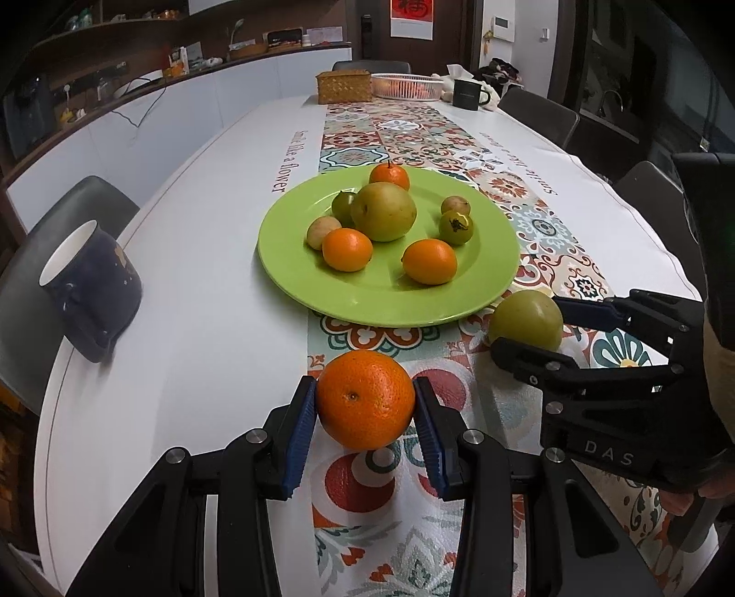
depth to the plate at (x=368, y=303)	176 mm
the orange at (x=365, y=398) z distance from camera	104 mm
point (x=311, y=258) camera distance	210 mm
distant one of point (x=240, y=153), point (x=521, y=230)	point (x=240, y=153)
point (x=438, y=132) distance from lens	457 mm
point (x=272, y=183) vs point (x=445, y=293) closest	point (x=445, y=293)
